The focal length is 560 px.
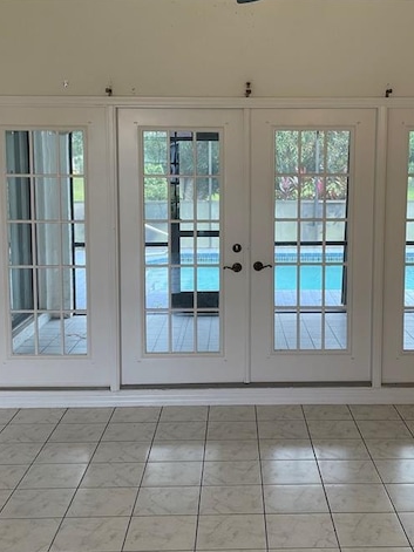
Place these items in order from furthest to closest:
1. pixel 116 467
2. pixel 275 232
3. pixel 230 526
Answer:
pixel 275 232, pixel 116 467, pixel 230 526

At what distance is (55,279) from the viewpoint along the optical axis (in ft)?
13.2

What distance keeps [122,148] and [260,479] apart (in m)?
2.26

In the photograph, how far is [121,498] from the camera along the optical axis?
2.96m

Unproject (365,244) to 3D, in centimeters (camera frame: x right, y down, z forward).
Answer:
(111, -22, 383)

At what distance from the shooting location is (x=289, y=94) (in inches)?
144

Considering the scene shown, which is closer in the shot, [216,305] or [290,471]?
[290,471]

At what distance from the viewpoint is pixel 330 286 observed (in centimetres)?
392

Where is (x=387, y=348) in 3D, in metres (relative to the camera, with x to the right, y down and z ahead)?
(1.29, 0.51, 3.95)

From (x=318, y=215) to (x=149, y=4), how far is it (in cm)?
179

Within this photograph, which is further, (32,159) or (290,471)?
(32,159)

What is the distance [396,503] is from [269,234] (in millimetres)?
1842

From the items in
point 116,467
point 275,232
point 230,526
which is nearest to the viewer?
point 230,526

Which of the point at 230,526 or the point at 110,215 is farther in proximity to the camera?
the point at 110,215

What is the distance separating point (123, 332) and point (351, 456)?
5.68 feet

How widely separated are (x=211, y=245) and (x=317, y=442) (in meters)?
1.46

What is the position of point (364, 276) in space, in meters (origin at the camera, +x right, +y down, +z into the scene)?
(1.11, 0.00, 3.87)

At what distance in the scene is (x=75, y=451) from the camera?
348 cm

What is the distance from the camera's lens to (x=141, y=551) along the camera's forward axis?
256 centimetres

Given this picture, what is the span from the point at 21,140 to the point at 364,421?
9.74ft

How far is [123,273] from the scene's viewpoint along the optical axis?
396 centimetres

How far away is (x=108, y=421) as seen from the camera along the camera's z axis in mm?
3872

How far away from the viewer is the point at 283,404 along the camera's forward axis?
3.99 m
